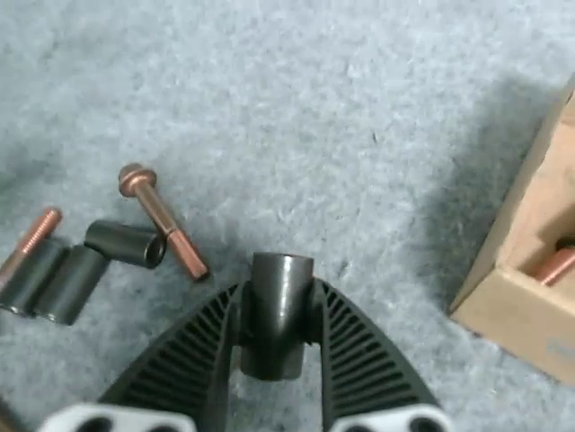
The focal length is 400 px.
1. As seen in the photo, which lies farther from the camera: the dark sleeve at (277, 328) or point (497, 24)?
Point (497, 24).
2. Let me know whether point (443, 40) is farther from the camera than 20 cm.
Yes.
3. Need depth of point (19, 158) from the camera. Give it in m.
0.238 m.
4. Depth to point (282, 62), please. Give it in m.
0.275 m.
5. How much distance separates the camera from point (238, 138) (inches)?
9.5 in.
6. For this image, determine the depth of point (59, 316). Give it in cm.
17.6 cm.
